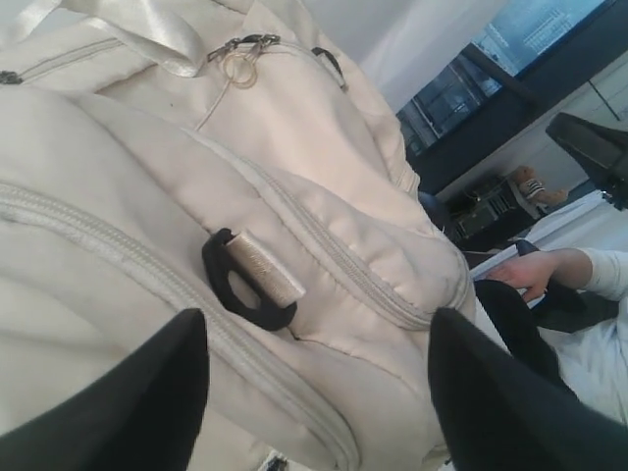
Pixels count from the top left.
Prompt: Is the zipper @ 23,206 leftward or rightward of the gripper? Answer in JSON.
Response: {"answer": "left"}

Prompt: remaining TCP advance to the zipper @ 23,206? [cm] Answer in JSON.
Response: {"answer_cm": 4.2}

